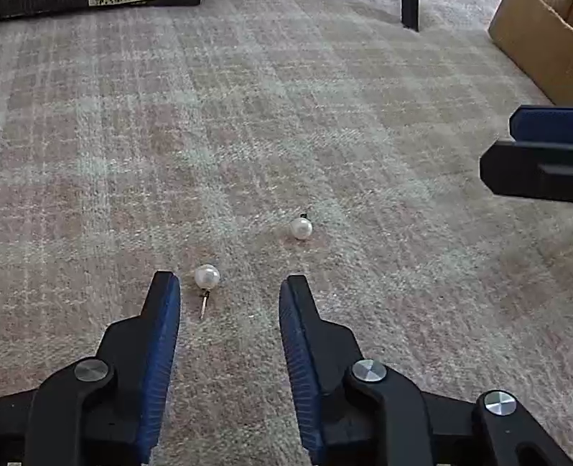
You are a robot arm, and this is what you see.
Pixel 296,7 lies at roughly 28.8 cm from the camera.
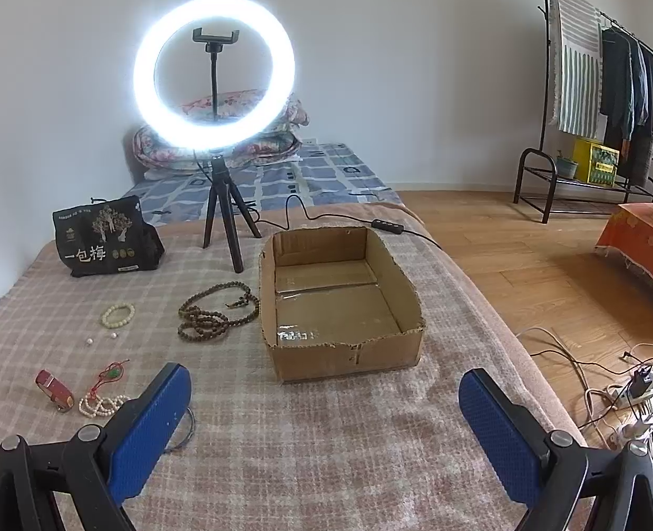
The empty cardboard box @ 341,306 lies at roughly 44.3 cm from the camera.
